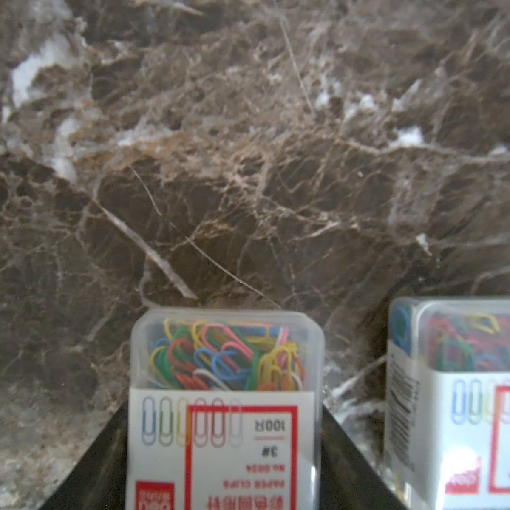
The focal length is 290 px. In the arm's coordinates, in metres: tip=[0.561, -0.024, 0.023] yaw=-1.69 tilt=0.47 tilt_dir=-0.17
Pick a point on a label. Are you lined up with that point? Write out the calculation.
Label: pixel (222, 449)
Where the gripper would land: (220, 416)
Offset right in the image ≈ 0.000 m
Offset up in the image ≈ 0.004 m
Image right, in the arm's axes = (cos(yaw), sin(yaw)) = (cos(-1.69), sin(-1.69)) = (-0.119, -0.993)
Image up, in the arm's axes = (-sin(yaw), cos(yaw)) = (0.993, -0.119)
Move = offset right × image right + offset up × image up = 0.000 × (-0.119, -0.993) + 0.004 × (0.993, -0.119) = (0.004, 0.000) m
Goal = tip + move = (0.561, -0.024) + (0.004, 0.000) = (0.565, -0.024) m
Length of the move = √(0.004² + 0.000²) = 0.004 m
Lined up (within 0.02 m)? 0.004 < 0.02, so yes
